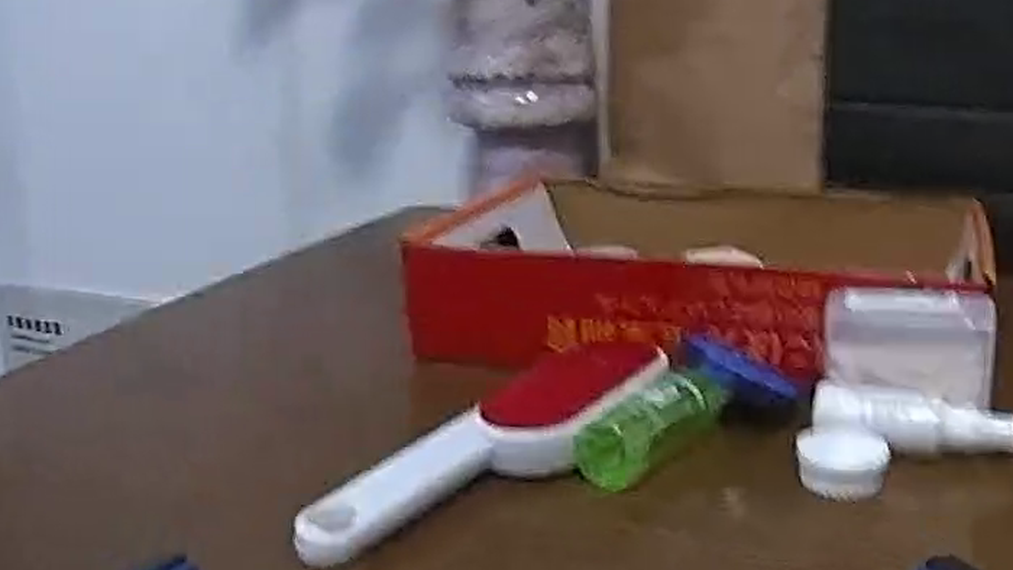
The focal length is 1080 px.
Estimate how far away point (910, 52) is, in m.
0.787
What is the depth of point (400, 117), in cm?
110.8
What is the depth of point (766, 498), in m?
0.453
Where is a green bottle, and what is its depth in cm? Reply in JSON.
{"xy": [650, 431], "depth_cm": 46.5}
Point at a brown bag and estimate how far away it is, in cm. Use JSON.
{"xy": [715, 61], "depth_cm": 89.2}
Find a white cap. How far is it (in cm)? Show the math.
Location: (842, 466)
Edges: (796, 463), (889, 463)
Span in the image = 889 - 796 = 93 px
True span ≈ 4.1 cm
Depth = focal length × true span / span in the image = 1080 × 4.1 / 93 = 47.6 cm
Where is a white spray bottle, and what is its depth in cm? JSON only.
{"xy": [912, 420], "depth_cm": 47.4}
